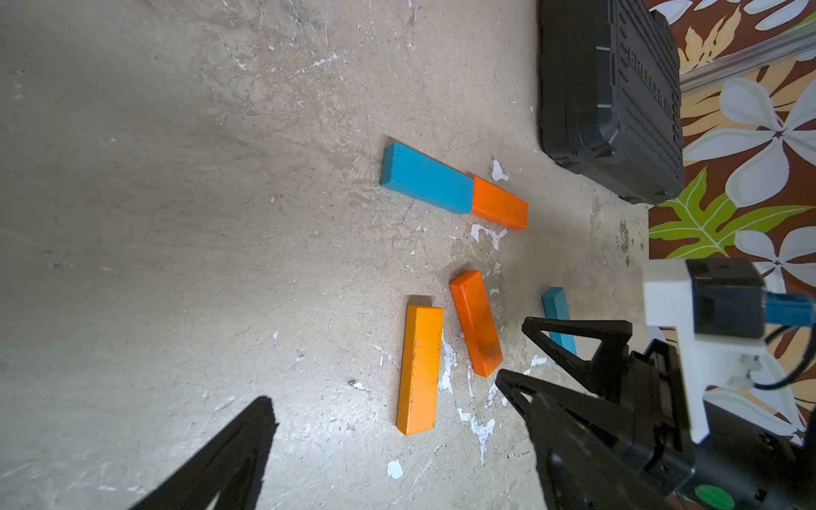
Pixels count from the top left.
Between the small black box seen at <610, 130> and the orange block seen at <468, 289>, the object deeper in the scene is the small black box.
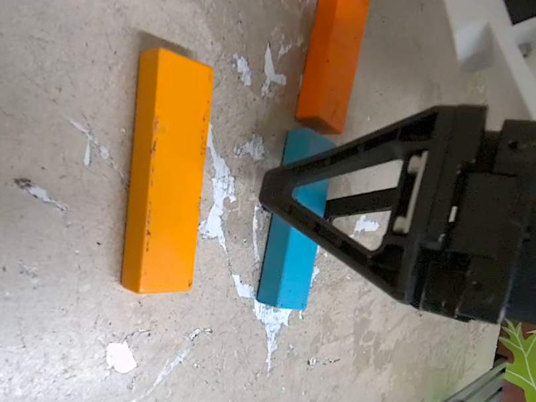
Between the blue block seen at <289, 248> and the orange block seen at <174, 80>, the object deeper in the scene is the blue block.
